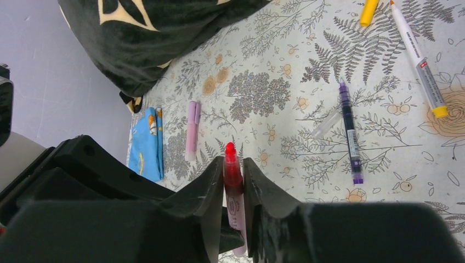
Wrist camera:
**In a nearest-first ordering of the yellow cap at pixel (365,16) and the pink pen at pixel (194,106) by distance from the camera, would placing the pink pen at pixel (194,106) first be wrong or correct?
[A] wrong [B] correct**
A

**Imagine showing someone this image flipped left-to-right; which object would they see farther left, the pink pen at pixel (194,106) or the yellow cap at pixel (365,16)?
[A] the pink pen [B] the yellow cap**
B

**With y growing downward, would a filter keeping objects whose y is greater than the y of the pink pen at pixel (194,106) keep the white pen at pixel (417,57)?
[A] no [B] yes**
A

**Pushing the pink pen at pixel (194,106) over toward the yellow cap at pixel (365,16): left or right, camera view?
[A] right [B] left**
A

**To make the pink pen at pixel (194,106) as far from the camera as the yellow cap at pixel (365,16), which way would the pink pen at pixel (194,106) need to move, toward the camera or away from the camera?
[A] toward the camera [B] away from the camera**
A

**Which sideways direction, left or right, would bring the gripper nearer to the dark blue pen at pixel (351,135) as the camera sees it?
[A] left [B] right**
B

